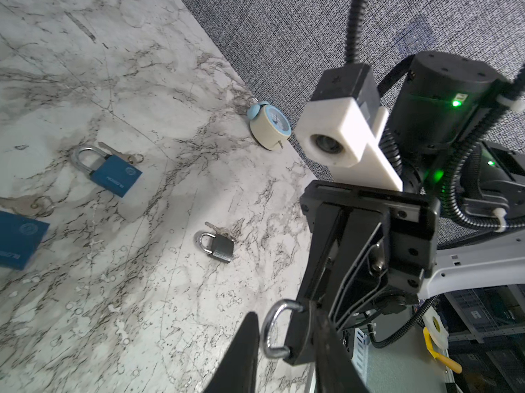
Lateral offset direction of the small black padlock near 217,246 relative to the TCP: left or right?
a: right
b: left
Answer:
b
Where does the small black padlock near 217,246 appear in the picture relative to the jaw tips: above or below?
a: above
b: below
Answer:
a
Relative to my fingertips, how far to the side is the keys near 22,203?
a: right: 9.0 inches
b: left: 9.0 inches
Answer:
b
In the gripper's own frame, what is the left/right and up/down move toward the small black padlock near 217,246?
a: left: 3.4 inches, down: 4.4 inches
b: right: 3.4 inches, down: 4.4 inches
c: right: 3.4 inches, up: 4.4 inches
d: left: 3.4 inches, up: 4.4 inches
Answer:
a
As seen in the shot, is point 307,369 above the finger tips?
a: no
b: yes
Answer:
a
